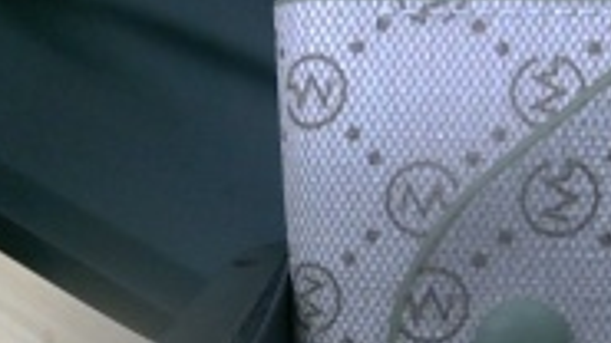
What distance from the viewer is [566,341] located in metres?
0.072

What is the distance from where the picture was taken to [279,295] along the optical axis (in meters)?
0.085

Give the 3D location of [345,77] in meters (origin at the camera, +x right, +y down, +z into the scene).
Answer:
(0.005, -0.010, 0.078)

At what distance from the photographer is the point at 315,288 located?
8.1 cm

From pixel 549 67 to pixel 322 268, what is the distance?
0.033 m

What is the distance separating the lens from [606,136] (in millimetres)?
70

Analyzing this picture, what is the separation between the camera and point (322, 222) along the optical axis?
8.0 cm

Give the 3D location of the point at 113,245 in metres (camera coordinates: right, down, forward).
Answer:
(-0.068, 0.028, 0.279)

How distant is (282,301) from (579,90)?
0.041m

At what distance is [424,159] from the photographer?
75 mm

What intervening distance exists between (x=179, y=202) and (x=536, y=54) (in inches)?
8.28

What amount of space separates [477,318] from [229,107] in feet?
0.660

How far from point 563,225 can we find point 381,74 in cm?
2.5

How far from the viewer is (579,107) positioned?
71 millimetres

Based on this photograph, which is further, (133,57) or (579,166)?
(133,57)

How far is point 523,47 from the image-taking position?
0.073m

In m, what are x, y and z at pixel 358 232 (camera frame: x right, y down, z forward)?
(0.006, 0.007, 0.078)

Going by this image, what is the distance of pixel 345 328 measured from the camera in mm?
79

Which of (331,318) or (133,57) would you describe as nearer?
(331,318)

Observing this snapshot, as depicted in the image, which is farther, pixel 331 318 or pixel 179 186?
pixel 179 186
